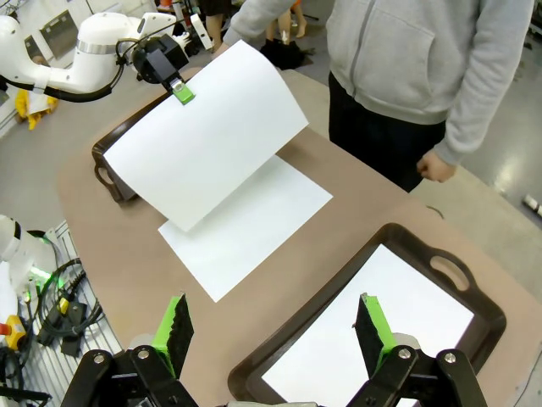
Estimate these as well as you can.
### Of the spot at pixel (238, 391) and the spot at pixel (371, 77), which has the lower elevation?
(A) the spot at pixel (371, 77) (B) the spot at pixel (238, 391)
B

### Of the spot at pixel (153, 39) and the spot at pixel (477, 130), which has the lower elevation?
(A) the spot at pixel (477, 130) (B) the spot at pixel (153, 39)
A

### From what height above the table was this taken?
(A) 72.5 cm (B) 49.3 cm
B

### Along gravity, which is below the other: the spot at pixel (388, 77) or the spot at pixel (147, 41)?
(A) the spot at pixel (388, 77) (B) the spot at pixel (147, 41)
A

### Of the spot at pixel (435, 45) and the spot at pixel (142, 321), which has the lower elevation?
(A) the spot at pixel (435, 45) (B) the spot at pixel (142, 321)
B

